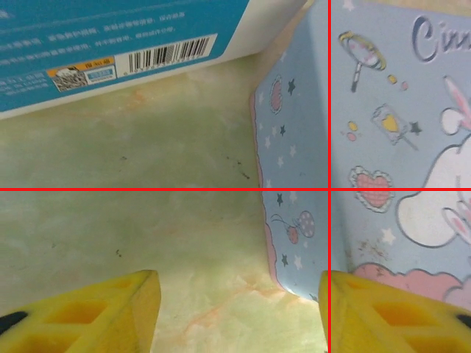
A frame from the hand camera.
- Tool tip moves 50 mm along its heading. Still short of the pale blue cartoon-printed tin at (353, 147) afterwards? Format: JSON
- {"value": false}
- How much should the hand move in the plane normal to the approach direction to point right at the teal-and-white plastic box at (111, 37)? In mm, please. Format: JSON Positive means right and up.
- {"right_mm": -47, "up_mm": 66}
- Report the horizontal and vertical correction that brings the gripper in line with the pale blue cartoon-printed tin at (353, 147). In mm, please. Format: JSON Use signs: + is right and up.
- {"right_mm": 41, "up_mm": 31}
